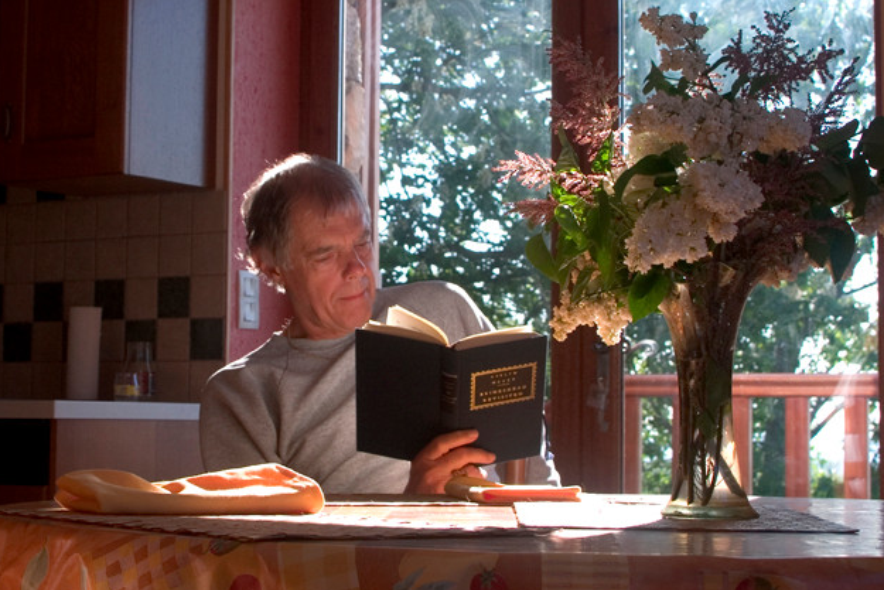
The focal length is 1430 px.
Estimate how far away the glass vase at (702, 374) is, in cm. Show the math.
Endpoints: (708, 261), (708, 520)
Physical size ≈ 26.9 cm
Size in the image = 520 − 261 = 259 px
Depth = focal length × physical size / size in the image = 1430 × 26.9 / 259 = 148.5 cm
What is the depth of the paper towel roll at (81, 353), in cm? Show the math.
Endpoints: (85, 306), (81, 400)
Physical size ≈ 24.2 cm
Size in the image = √((85 − 81)² + (400 − 306)²) = 94 px
Depth = focal length × physical size / size in the image = 1430 × 24.2 / 94 = 368.1 cm
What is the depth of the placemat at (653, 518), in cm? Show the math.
Endpoints: (517, 522), (850, 526)
Physical size ≈ 33.5 cm
Size in the image = √((850 − 517)² + (526 − 522)²) = 333 px
Depth = focal length × physical size / size in the image = 1430 × 33.5 / 333 = 143.9 cm
